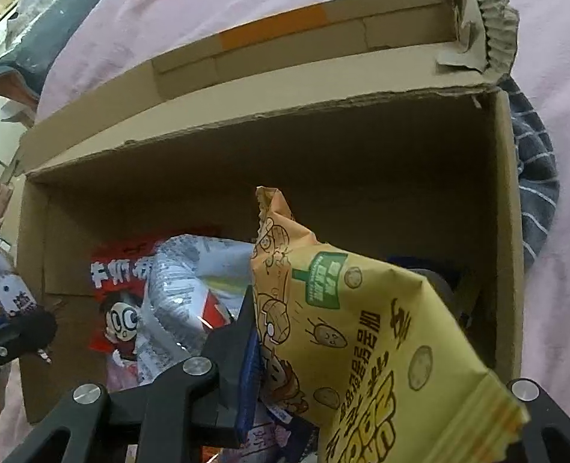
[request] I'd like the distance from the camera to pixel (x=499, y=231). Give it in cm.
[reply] 10 centimetres
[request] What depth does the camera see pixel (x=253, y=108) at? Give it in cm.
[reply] 14 centimetres
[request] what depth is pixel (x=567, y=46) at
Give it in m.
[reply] 0.23 metres
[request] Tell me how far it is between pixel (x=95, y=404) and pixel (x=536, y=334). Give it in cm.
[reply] 22 centimetres
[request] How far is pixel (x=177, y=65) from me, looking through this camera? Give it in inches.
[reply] 13 inches
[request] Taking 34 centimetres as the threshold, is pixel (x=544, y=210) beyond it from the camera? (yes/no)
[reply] no
